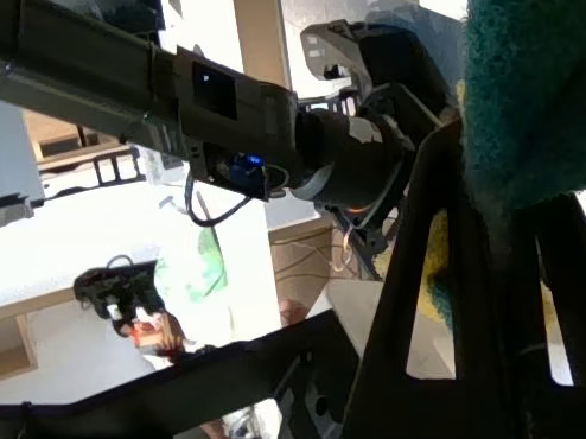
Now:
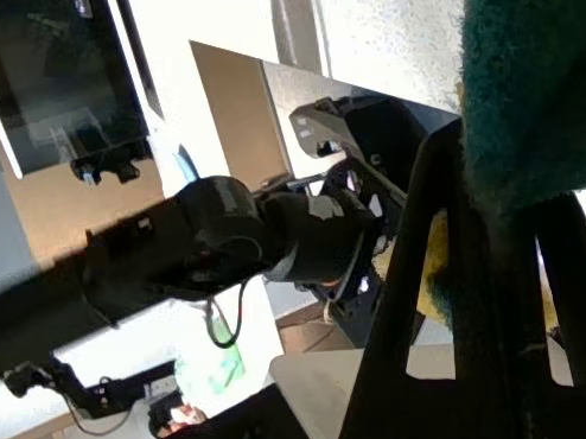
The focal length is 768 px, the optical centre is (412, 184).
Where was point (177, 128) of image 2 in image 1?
[192, 27]
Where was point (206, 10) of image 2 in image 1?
out of view
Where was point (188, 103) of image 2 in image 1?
[208, 2]
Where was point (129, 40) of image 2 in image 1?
out of view
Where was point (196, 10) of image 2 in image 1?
out of view
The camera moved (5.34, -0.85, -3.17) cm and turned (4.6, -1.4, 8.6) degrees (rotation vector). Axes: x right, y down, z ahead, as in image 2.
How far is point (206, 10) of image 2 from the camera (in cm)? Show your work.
Match in image 1: out of view, so can't triangulate
Depth ~ 96.5 cm
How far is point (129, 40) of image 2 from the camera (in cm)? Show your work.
Match in image 1: out of view, so can't triangulate
Depth ~ 143.6 cm
